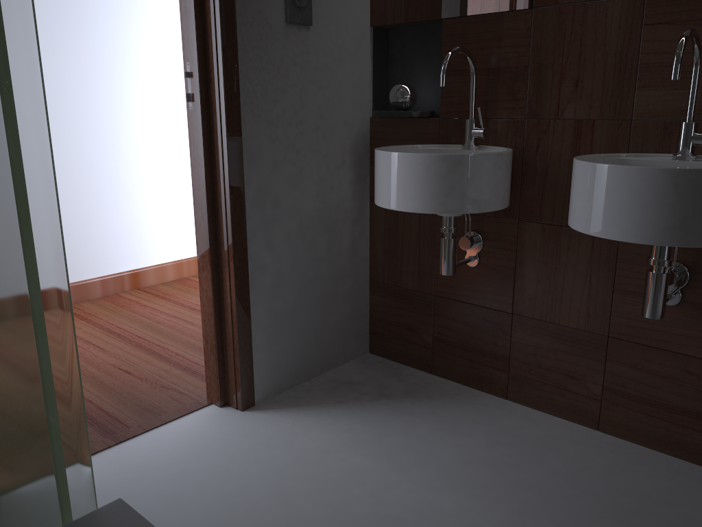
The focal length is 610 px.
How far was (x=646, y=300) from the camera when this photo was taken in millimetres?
1565

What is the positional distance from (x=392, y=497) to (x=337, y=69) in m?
1.40

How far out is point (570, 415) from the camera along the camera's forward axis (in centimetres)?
197

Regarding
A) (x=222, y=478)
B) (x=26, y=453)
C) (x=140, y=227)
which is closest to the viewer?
(x=26, y=453)

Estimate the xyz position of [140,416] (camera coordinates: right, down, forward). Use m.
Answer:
(-0.70, 0.51, 2.01)

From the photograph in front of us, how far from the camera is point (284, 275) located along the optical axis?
2.09 meters

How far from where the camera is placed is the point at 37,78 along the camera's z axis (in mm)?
716

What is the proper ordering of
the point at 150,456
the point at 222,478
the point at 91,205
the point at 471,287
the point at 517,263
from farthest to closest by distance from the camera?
the point at 91,205, the point at 471,287, the point at 517,263, the point at 150,456, the point at 222,478

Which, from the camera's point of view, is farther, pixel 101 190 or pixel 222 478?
pixel 101 190

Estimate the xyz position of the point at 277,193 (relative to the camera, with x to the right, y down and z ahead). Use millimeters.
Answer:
(-241, -232, 2009)

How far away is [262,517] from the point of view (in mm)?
1521

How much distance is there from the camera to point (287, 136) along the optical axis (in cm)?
200

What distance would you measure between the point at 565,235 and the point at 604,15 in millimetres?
626

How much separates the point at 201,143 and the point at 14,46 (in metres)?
1.17

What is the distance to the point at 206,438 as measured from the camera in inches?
74.1

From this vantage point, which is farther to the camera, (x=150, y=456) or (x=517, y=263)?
(x=517, y=263)

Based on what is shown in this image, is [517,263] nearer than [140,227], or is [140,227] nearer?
[517,263]

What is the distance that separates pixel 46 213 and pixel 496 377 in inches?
67.1

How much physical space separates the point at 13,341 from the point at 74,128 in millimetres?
2603

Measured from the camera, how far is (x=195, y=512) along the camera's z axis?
60.6 inches

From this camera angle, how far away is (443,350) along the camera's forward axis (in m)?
2.26

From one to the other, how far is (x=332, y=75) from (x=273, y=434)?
3.99ft

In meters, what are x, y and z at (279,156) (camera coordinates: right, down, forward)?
(-0.23, -0.35, 1.99)
